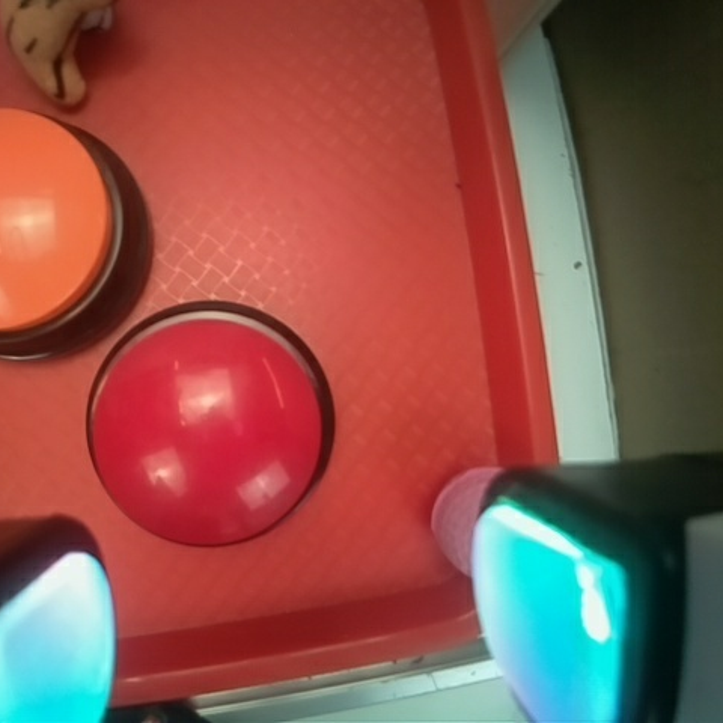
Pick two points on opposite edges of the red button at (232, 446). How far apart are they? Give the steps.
Actual size ≈ 8.0 cm
Opposite edges: (123, 337), (294, 508)
Size in the image = √((294 - 123)² + (508 - 337)²) = 242 px
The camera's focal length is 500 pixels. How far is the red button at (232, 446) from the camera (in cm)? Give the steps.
Depth = focal length · actual size / size in the image = 500 · 8.0 / 242 = 16.5 cm
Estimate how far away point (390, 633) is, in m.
0.183
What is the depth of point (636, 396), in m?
0.200
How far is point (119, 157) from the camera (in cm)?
18.8
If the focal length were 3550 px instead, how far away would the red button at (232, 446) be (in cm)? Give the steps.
Depth = focal length · actual size / size in the image = 3550 · 8.0 / 242 = 117.4 cm
